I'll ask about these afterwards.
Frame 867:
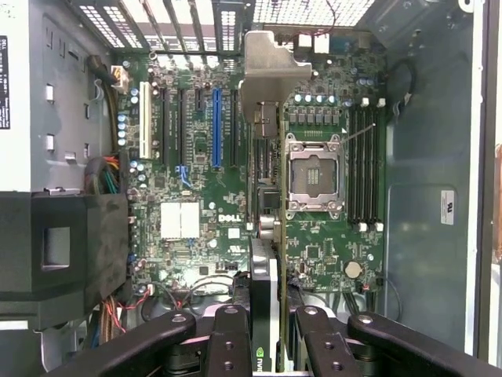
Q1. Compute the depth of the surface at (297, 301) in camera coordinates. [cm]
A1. 12.3 cm

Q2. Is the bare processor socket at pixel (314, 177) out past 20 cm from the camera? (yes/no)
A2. yes

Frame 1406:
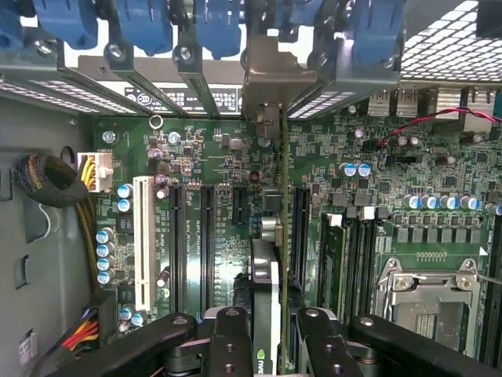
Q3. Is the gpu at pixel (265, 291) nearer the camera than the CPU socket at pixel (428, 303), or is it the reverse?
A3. the gpu

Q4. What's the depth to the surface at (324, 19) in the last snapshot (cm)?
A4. 9.0 cm

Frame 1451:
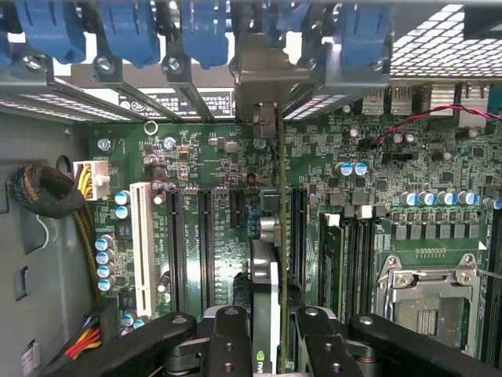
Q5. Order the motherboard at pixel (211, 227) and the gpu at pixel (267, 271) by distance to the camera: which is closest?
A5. the gpu

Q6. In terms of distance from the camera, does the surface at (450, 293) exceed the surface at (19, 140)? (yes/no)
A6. yes

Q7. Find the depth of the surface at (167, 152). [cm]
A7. 20.0 cm

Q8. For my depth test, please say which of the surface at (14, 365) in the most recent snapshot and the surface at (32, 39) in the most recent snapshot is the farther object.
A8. the surface at (14, 365) in the most recent snapshot

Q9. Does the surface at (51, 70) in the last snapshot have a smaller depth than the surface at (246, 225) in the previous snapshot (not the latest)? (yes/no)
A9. yes

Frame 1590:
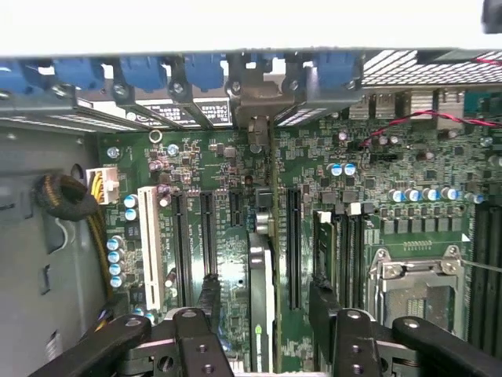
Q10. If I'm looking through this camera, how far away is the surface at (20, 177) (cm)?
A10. 14.8 cm

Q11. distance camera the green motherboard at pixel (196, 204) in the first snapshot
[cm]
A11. 36.1 cm

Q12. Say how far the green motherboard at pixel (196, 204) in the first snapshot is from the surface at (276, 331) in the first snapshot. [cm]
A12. 25.0 cm

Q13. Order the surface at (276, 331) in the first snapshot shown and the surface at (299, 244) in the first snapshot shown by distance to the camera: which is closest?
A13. the surface at (276, 331) in the first snapshot shown

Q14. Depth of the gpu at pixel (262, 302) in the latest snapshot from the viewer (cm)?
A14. 16.1 cm

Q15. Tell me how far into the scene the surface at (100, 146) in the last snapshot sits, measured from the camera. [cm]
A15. 21.3 cm

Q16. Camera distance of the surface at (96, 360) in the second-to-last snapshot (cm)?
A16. 7.7 cm

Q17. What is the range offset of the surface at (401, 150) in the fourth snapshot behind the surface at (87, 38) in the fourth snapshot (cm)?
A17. 15.8 cm

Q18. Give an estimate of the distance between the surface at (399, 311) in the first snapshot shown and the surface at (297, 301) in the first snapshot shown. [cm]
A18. 28.7 cm

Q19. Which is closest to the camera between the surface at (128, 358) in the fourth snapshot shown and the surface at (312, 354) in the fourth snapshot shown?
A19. the surface at (128, 358) in the fourth snapshot shown

